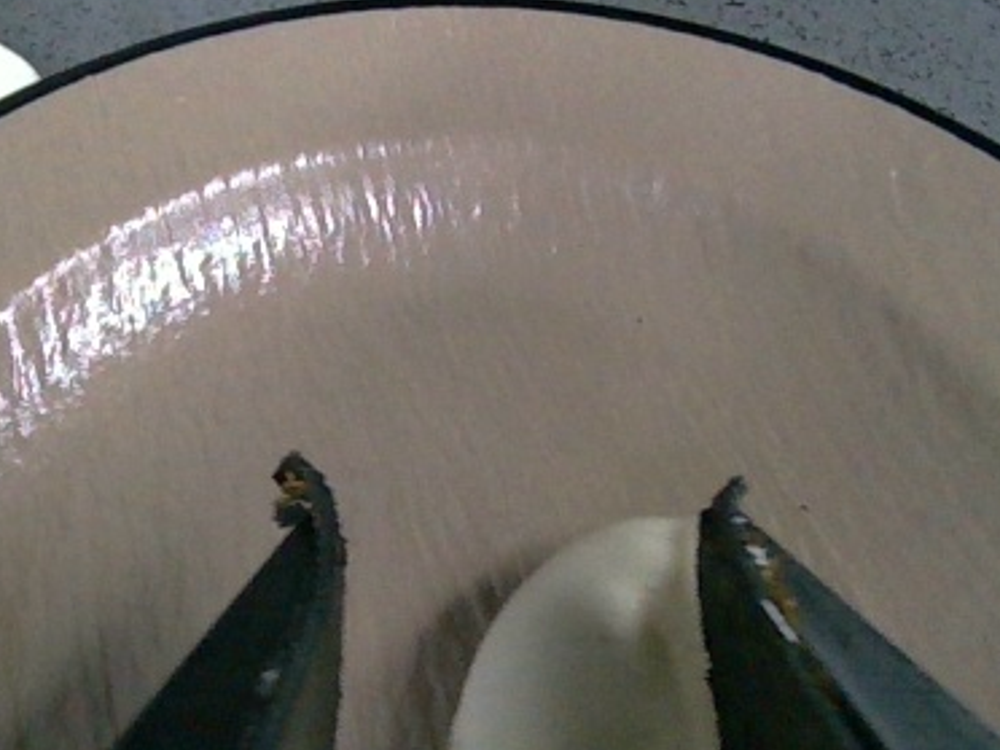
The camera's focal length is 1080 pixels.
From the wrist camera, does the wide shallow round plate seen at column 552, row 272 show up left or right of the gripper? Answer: Right
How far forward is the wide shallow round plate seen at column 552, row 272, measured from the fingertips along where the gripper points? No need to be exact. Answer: 8 centimeters
